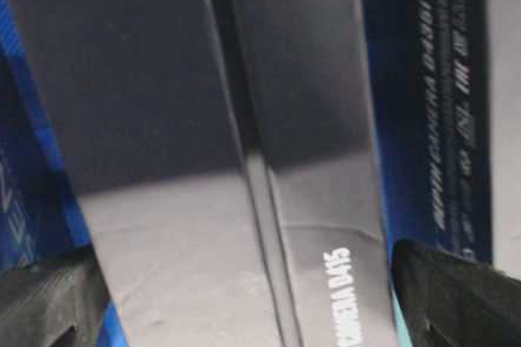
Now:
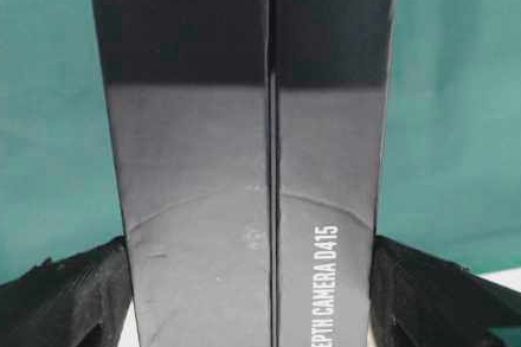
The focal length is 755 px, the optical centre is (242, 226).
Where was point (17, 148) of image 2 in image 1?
out of view
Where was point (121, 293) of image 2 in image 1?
moved
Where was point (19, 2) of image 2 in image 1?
out of view
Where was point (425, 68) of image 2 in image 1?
out of view
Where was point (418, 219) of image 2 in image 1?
out of view
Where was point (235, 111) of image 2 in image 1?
out of view
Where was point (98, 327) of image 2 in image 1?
on the gripper
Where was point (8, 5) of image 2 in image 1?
out of view
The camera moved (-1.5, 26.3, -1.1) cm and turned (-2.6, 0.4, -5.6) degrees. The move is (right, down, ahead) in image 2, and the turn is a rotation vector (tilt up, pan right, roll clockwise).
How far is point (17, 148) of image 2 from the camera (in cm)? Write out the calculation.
Same point in image 1: out of view, so can't triangulate
Estimated depth: about 41.9 cm
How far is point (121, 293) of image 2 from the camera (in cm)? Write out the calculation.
Same point in image 1: it moved, so can't triangulate
Estimated depth: about 17.1 cm
